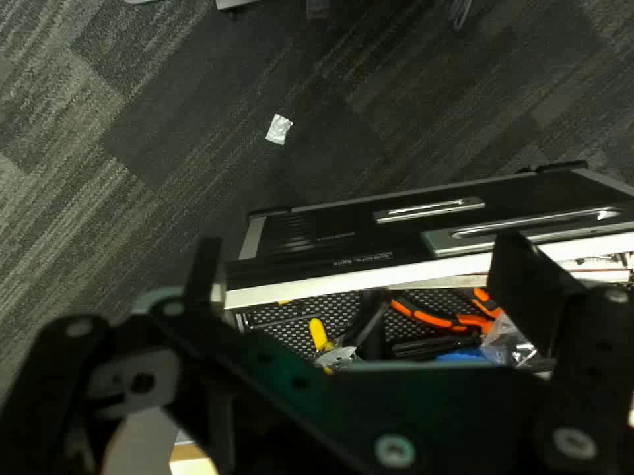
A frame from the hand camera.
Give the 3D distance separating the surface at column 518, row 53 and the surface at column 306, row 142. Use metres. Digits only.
0.570
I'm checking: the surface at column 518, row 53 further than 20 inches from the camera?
Yep
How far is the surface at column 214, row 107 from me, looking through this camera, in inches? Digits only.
49.0
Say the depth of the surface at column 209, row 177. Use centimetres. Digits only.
130.8
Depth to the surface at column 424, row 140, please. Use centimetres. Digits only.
129.5
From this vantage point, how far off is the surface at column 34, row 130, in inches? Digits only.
49.6
